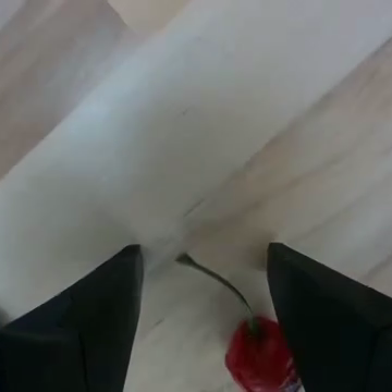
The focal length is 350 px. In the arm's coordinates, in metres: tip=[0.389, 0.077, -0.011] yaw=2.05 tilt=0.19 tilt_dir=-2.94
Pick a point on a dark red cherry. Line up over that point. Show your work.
Dark red cherry: at (262, 354)
Going straight down, the gripper lands at: (201, 260)
Error right in the image: about 0.017 m
Error up in the image: about -0.027 m
Image right, in the arm's axes = (cos(yaw), sin(yaw)) = (cos(2.05), sin(2.05)) = (-0.461, 0.887)
Image up, in the arm's axes = (-sin(yaw), cos(yaw)) = (-0.887, -0.461)
Move = error right * image right + error up * image up = 0.017 * (-0.461, 0.887) + (-0.027) * (-0.887, -0.461) = (0.016, 0.028) m
Target = tip + move = (0.389, 0.077) + (0.016, 0.028) = (0.405, 0.105) m
Distance to move = sqrt(0.016^2 + 0.028^2) = 0.032 m
Lined up before the move (within 0.02 m)? 0.032 >= 0.02, so no
